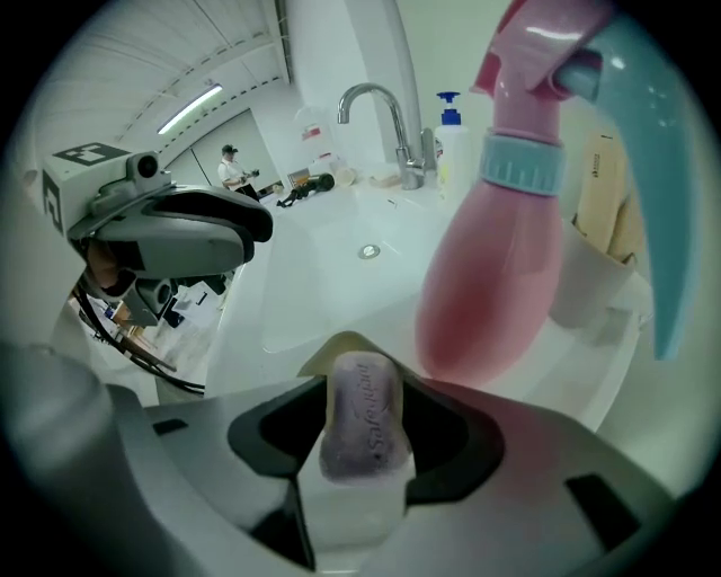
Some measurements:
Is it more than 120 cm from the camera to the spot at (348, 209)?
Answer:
No
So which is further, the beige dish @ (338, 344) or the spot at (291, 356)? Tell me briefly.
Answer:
The spot at (291, 356), I'd say.
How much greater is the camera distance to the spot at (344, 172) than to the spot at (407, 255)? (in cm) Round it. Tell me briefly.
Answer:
About 18 cm further away.
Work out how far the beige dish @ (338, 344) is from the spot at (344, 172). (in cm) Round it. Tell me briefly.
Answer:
Straight line: 71 cm.
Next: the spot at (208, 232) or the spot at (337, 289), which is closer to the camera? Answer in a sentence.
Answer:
It looks like the spot at (208, 232) is nearer.
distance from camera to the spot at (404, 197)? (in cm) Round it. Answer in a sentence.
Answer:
It's 38 cm away.
